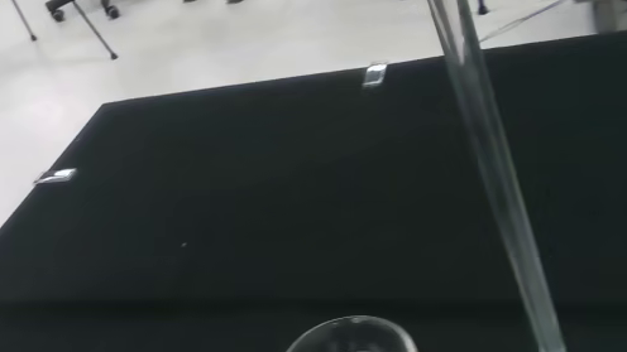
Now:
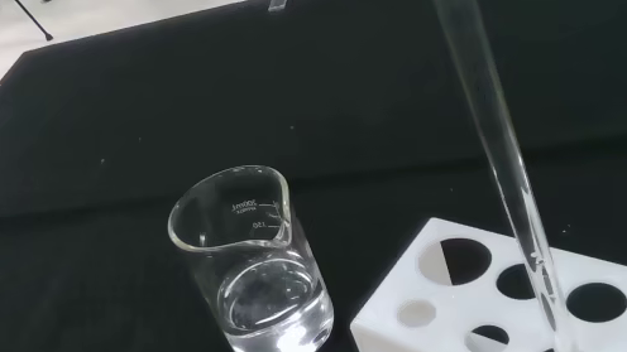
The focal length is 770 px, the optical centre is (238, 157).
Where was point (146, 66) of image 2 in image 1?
[230, 136]
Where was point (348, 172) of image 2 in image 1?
[459, 299]
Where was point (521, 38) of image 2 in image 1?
out of view
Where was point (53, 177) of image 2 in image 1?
[131, 257]
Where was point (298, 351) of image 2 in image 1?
out of view
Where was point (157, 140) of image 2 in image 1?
[242, 228]
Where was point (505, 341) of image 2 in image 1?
out of view
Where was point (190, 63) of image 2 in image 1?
[277, 139]
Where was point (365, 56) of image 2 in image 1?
[474, 154]
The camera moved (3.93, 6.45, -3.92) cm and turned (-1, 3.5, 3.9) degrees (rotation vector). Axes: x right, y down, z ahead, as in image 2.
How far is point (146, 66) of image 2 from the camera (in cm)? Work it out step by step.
Match in image 1: (230, 136)
Lens distortion: small
Without the rotation = (230, 136) rotated by (1, -3.5, -3.9) degrees = (181, 125)
Parallax in y = 125 - 66 = 59 px
Pixels from centre = 125 - 157 = -32 px
Depth = (focal length * move down - pixels from centre * move ahead) / parallax = (770 * 6.45 - (-32) * (-3.92)) / 59 = (4966.5 - 125.44) / 59 = 4841.06 / 59 = 82.1 cm
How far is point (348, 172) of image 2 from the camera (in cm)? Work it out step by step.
Match in image 1: (459, 299)
Lens distortion: small
Without the rotation = (459, 299) rotated by (1, -3.5, -3.9) degrees = (417, 270)
Parallax in y = 270 - 172 = 98 px
Pixels from centre = 270 - 157 = 113 px
Depth = (focal length * move down - pixels from centre * move ahead) / parallax = (770 * 6.45 - 113 * (-3.92)) / 98 = (4966.5 - (-442.96)) / 98 = 5409.46 / 98 = 55.2 cm
